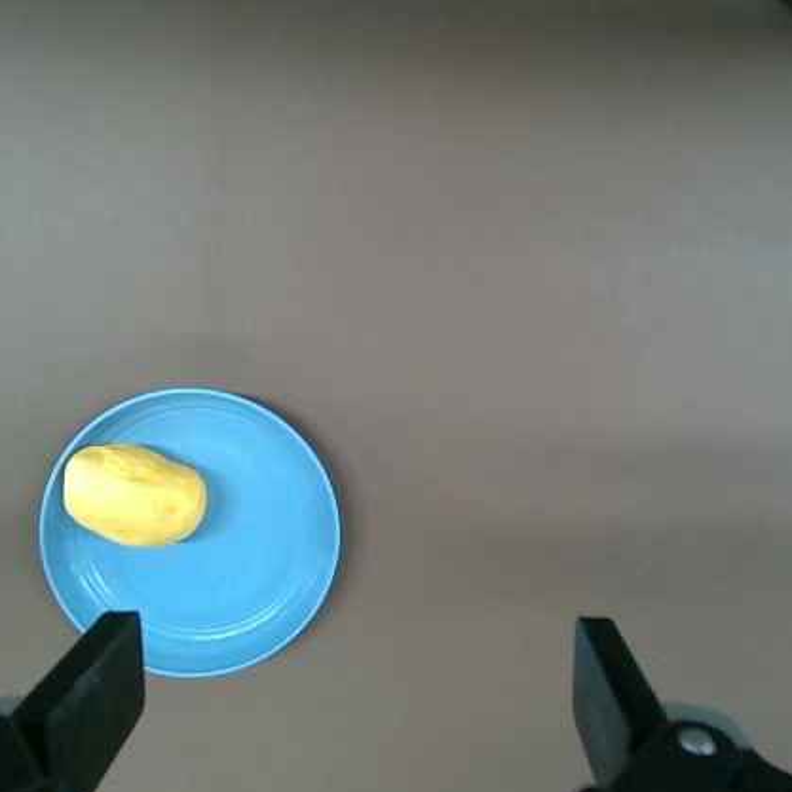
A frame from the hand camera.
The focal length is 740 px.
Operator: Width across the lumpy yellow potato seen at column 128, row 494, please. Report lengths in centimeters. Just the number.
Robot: 5.8
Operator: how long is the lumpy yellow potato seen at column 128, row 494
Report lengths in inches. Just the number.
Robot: 3.5
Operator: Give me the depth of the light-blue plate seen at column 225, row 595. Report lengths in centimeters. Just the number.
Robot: 50.9
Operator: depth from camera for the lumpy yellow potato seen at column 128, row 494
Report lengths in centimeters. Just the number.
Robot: 45.6
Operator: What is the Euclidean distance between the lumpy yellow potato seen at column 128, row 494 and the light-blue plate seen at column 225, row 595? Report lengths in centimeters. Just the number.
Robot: 10.6
